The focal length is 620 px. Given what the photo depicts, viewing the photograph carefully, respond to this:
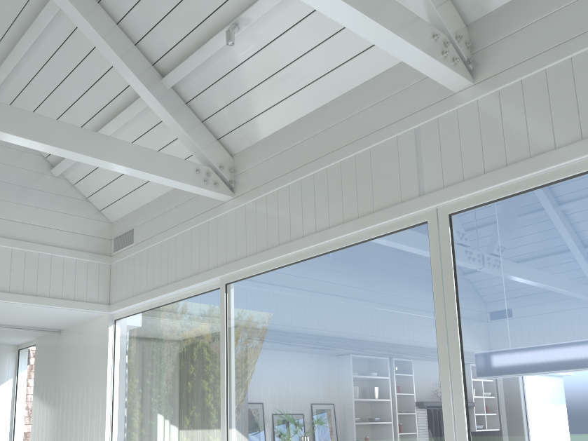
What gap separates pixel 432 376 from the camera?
3605 millimetres

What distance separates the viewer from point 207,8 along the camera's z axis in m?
4.63

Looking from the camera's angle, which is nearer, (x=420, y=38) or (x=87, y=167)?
(x=420, y=38)

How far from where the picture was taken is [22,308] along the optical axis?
6351 mm

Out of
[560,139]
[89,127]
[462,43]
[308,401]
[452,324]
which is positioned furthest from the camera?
[89,127]

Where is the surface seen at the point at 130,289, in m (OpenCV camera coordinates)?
(-1.74, 0.73, 6.49)

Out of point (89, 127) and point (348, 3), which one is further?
point (89, 127)

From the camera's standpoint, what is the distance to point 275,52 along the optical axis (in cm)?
464

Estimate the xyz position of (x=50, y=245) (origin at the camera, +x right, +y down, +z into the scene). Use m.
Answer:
(-2.59, 0.26, 6.52)

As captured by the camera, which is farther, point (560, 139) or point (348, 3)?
point (560, 139)

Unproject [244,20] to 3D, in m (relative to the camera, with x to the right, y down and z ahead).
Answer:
(-0.34, -1.37, 4.48)

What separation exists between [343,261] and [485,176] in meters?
1.17

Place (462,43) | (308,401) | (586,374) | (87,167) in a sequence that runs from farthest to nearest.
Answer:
(87,167) → (308,401) → (462,43) → (586,374)

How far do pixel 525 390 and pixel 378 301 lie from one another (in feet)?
3.70

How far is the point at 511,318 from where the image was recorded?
10.9 feet

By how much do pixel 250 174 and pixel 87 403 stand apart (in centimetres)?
349

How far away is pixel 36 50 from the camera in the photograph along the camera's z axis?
5668 mm

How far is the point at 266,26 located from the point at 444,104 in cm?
142

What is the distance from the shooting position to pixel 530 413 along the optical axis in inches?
123

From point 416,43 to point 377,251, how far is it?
4.34 ft

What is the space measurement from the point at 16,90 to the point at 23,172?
2.82 ft

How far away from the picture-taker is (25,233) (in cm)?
637

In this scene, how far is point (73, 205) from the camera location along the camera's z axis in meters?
6.84
